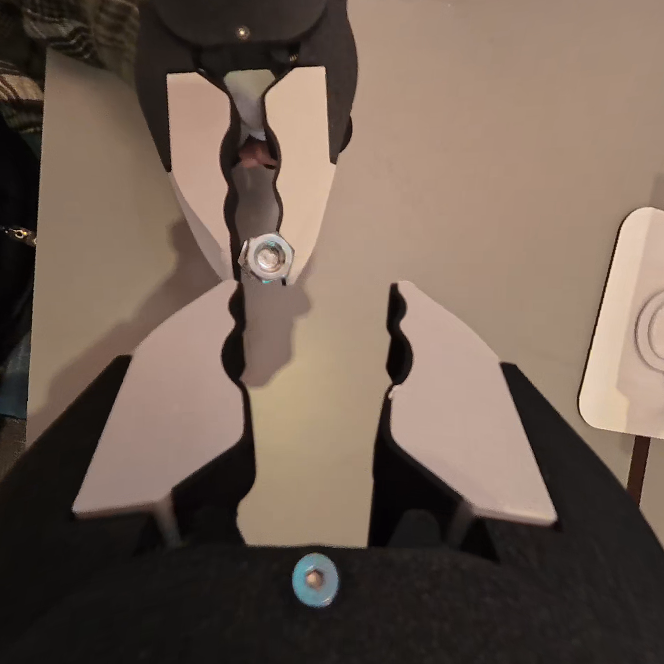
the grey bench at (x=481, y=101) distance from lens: 0.34 m
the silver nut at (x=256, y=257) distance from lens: 0.13 m
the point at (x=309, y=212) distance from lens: 0.16 m
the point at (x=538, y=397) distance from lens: 0.09 m
